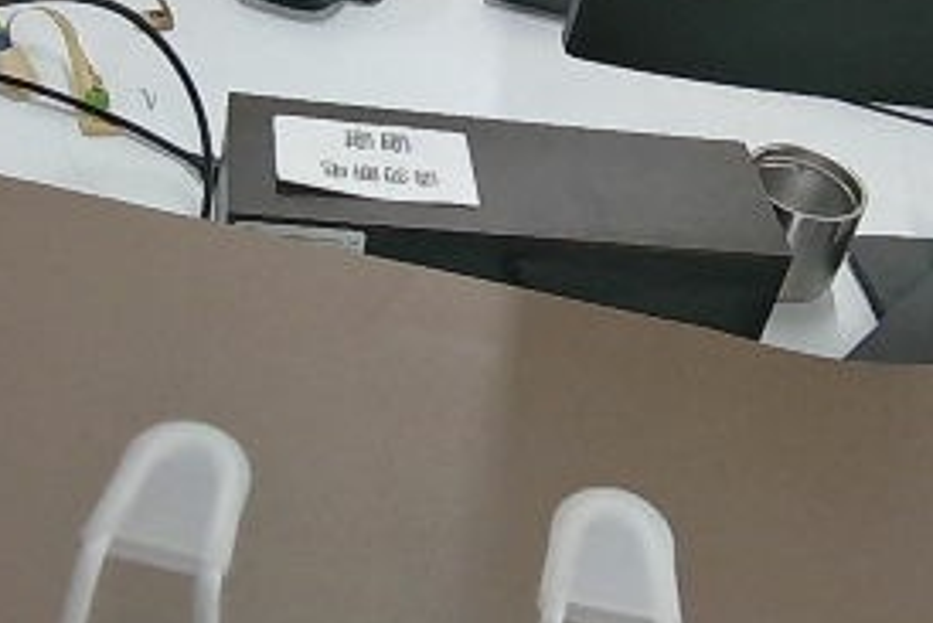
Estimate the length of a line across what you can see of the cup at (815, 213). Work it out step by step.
Physical size ≈ 6.5 cm
Opposite edges: (803, 149), (830, 286)
Size in the image = sqrt((830 - 803)^2 + (286 - 149)^2) = 140 px
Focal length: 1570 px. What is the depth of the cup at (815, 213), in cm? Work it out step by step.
Depth = focal length * physical size / size in the image = 1570 * 6.5 / 140 = 72.9 cm
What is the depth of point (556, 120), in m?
0.803
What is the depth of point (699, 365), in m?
0.512
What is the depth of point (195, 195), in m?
0.697
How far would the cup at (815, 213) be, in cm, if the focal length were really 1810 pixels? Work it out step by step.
Depth = focal length * physical size / size in the image = 1810 * 6.5 / 140 = 84.0 cm
